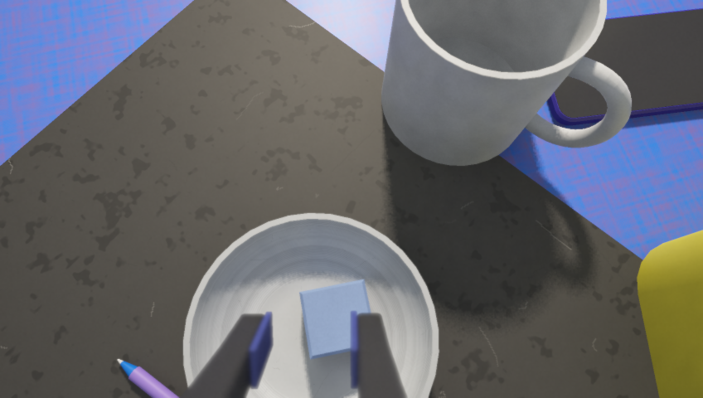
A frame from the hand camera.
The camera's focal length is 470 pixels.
(1) If I'm looking through this camera, how far away is the phone located at (644, 64)? Use cm.
Solution: 29.9 cm
(2) Tell me how far into the scene the bowl located at (304, 264) sits, measured from the camera. Use cm.
Solution: 25.4 cm
(3) Depth estimate for point (542, 382), please. Use cm.
Solution: 24.4 cm
